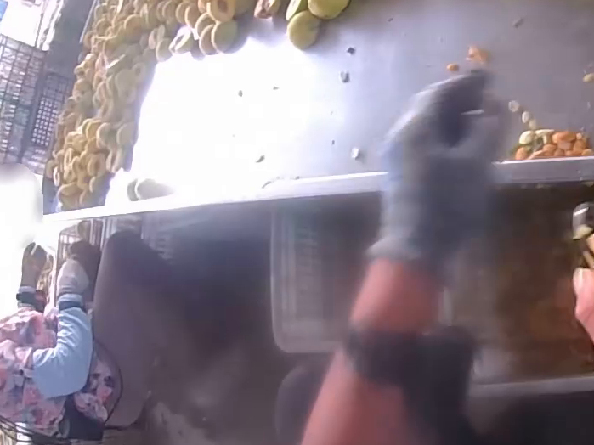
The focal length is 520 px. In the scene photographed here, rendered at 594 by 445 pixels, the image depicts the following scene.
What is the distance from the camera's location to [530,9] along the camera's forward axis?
0.498 m

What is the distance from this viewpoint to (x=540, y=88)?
1.543ft

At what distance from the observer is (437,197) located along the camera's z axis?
0.337 m

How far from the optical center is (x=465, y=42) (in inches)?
21.57

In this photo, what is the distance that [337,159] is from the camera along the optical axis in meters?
0.671

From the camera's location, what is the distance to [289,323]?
36.98 inches

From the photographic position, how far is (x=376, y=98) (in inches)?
24.94

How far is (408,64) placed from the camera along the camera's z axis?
60.8 cm

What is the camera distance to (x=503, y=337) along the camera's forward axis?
2.273ft
